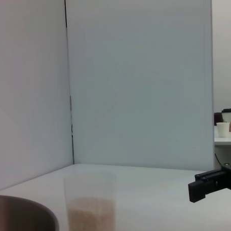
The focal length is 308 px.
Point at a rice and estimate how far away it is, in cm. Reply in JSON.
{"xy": [91, 219], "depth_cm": 38.1}
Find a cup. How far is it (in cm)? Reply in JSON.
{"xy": [91, 206], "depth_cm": 38.3}
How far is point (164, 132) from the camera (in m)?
0.789
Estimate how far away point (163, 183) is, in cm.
64.7
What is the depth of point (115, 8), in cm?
81.1
